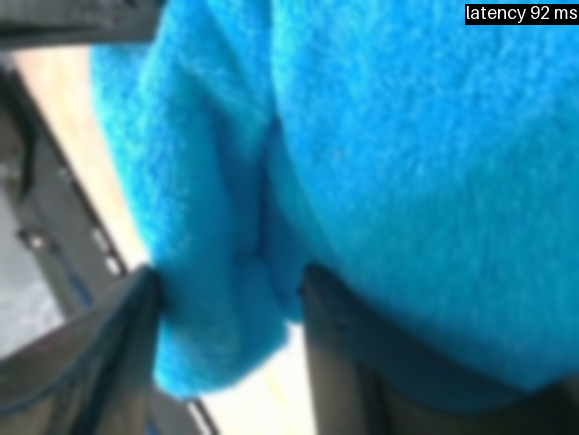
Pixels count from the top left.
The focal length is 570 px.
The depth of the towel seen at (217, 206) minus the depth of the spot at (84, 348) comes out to 4.6 cm.
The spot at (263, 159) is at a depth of 13.8 cm.
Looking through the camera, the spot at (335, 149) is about 11.7 cm away.
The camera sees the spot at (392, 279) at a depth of 11.6 cm.
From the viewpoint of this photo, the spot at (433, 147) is 10.3 cm away.
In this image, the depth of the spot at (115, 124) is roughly 13.4 cm.
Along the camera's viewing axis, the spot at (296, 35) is 11.4 cm out.
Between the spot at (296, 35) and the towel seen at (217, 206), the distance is 4.3 cm.
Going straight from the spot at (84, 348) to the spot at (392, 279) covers 6.0 cm.
